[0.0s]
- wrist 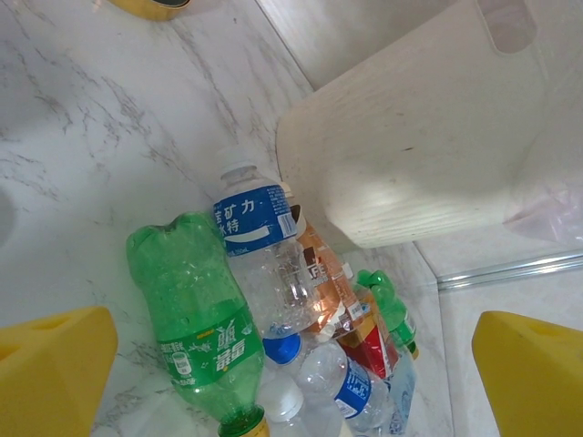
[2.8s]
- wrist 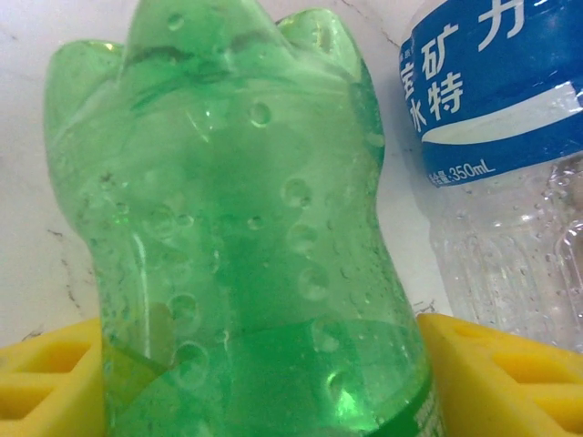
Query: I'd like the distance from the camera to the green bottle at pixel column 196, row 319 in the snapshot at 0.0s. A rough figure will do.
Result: Approximately 208 millimetres.
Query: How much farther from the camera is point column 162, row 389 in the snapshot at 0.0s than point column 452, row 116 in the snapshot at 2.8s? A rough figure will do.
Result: 137 millimetres.
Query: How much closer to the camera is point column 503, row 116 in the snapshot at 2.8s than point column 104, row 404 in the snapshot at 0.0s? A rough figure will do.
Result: 115 millimetres.
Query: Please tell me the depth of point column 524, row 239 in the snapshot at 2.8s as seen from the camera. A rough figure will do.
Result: Approximately 146 millimetres.
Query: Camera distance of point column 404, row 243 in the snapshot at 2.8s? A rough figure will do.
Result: Approximately 125 millimetres.
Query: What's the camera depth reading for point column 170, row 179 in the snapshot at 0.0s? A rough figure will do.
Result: Approximately 288 millimetres.
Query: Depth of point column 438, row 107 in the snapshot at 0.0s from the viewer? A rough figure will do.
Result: Approximately 319 millimetres.
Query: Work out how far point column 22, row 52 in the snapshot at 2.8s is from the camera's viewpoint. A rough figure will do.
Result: Approximately 91 millimetres.
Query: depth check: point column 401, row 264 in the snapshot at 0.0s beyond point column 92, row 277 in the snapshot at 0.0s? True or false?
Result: True.
